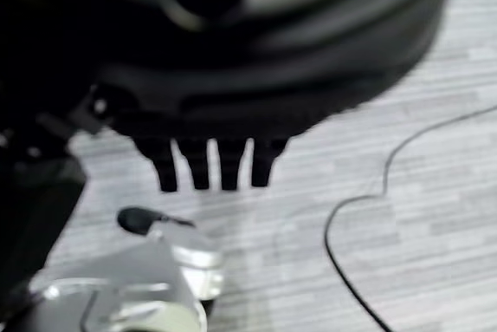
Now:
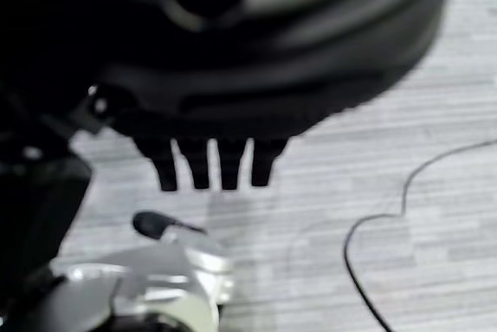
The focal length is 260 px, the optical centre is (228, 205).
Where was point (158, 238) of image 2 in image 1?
[144, 234]
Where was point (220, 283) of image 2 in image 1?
[209, 277]
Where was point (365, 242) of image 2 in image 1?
[351, 222]
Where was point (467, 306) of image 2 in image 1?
[451, 277]
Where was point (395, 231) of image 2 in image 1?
[379, 209]
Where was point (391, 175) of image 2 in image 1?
[373, 155]
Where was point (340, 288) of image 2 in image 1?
[329, 269]
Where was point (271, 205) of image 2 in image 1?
[258, 193]
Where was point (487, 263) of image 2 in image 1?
[469, 235]
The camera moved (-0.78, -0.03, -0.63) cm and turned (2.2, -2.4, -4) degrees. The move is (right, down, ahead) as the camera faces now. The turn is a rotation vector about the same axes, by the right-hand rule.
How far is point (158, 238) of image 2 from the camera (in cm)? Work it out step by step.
Match in image 1: (144, 234)
Lens distortion: small
With the camera's turn undone = (144, 234) rotated by (-2.2, 2.4, 4) degrees = (153, 238)
Parallax in x = 153 - 158 = -5 px, too small to triangulate
Depth ~ 60.1 cm
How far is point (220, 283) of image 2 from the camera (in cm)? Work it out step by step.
Match in image 1: (209, 277)
Lens distortion: small
With the camera's turn undone = (209, 277) rotated by (-2.2, 2.4, 4) degrees = (214, 287)
Parallax in x = 214 - 220 = -6 px, too small to triangulate
Depth ~ 32.1 cm
